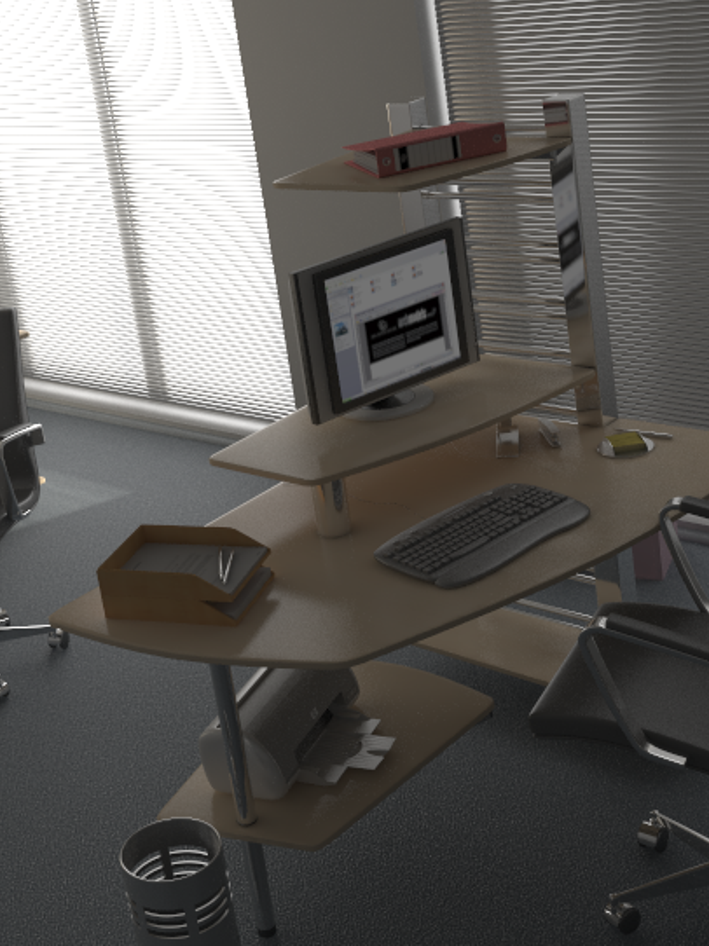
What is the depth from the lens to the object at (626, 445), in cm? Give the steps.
Edges: (598, 448), (653, 442)
Actual size across the view ≈ 13.4 cm
Size in pixels = √((653 − 598)² + (448 − 442)²) = 55 px
Focal length ≈ 1550 px
Depth = focal length × actual size ÷ size in pixels = 1550 × 13.4 ÷ 55 = 377.6 cm
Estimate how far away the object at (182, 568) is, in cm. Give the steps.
Edges: (106, 558), (258, 568)
Actual size across the view ≈ 32.8 cm
Size in pixels = √((258 − 106)² + (568 − 558)²) = 152 px
Depth = focal length × actual size ÷ size in pixels = 1550 × 32.8 ÷ 152 = 334.5 cm
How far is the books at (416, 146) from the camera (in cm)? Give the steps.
Edges: (350, 163), (505, 129)
Actual size across the view ≈ 38.5 cm
Size in pixels = √((505 − 350)² + (163 − 129)²) = 159 px
Depth = focal length × actual size ÷ size in pixels = 1550 × 38.5 ÷ 159 = 375.3 cm
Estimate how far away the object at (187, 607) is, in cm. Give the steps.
Edges: (103, 608), (270, 582)
Actual size across the view ≈ 36.6 cm
Size in pixels = √((270 − 103)² + (608 − 582)²) = 169 px
Depth = focal length × actual size ÷ size in pixels = 1550 × 36.6 ÷ 169 = 335.7 cm
